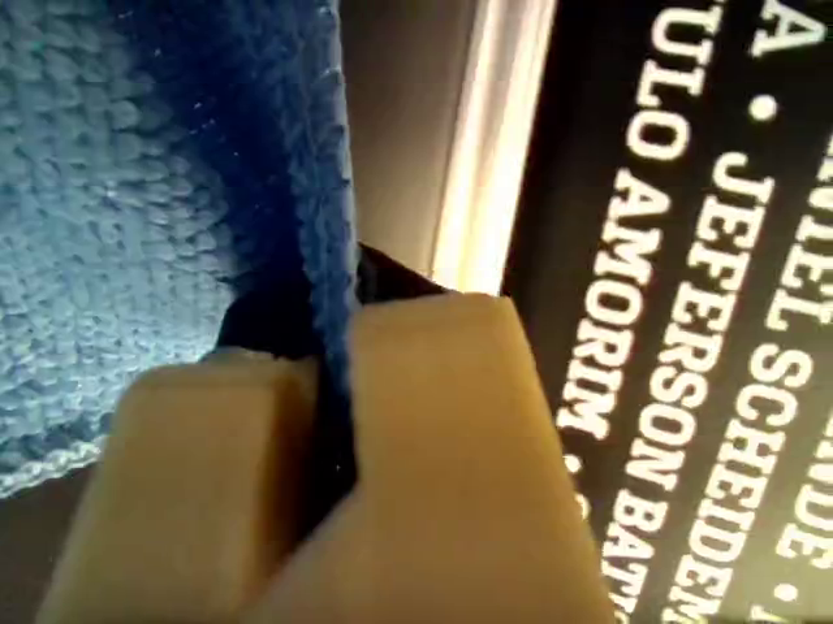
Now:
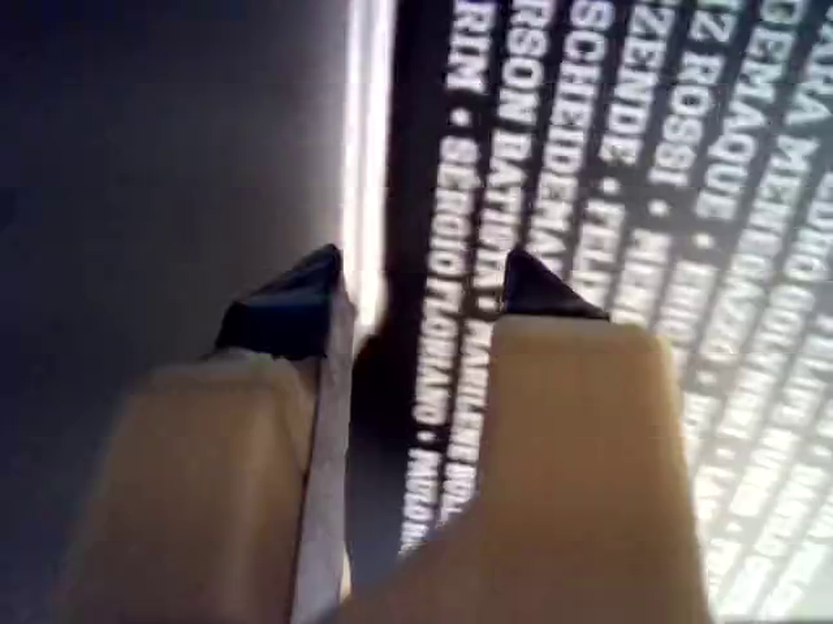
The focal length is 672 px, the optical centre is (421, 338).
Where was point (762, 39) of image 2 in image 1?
out of view
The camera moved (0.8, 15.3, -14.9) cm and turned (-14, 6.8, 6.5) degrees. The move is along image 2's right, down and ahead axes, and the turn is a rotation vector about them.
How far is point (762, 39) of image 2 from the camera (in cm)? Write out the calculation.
Same point in image 1: out of view, so can't triangulate
Depth by eye ≈ 47.8 cm
